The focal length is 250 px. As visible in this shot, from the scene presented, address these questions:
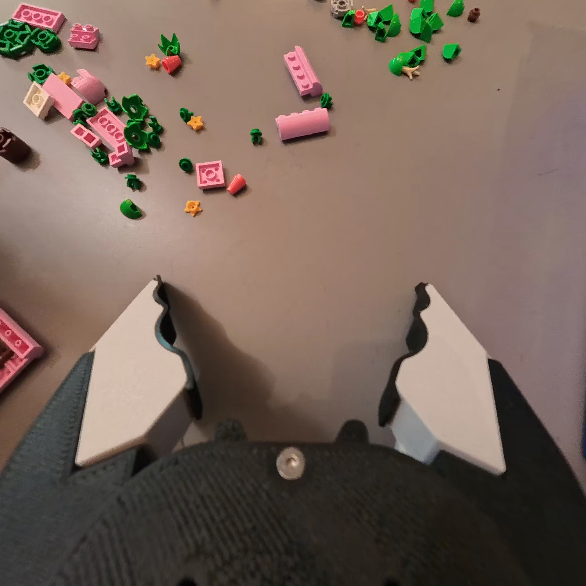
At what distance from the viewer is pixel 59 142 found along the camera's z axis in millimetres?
160

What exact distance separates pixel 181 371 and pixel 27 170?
188 millimetres

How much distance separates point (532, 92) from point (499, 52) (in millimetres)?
39

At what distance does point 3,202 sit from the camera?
15.2cm

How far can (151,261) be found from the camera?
14.6 cm

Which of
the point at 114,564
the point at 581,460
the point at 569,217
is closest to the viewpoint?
the point at 114,564

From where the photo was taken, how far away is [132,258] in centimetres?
14.6

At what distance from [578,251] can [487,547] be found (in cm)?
19.0

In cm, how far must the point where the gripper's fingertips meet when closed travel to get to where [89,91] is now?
17.7

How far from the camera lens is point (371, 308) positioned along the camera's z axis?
0.14 meters

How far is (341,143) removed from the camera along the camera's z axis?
16.2 cm

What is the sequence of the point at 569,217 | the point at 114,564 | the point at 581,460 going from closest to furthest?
the point at 114,564 < the point at 581,460 < the point at 569,217

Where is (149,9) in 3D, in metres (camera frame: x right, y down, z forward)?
(-0.106, -0.210, 0.182)

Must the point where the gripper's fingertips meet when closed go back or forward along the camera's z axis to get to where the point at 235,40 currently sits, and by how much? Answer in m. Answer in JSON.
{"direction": "forward", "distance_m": 0.025}

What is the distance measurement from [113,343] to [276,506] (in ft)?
0.24

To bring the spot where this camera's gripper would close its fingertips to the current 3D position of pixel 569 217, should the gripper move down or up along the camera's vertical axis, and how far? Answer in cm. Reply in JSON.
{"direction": "up", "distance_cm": 3.3}

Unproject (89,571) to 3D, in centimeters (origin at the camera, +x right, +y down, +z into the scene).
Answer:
(-3.1, 4.2, 3.8)

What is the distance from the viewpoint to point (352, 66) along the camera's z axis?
0.571ft

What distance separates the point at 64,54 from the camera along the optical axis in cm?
17.3

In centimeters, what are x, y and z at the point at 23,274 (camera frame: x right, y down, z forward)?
(-15.7, -1.1, 14.3)

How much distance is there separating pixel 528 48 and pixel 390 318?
22.6cm

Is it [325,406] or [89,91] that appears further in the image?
[89,91]

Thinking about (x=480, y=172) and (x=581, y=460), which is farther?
(x=480, y=172)

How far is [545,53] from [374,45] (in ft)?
0.40

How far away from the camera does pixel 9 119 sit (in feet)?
0.54

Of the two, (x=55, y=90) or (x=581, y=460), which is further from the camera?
(x=55, y=90)

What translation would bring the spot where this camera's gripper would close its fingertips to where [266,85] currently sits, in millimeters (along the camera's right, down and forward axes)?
(-19, -129, 18)
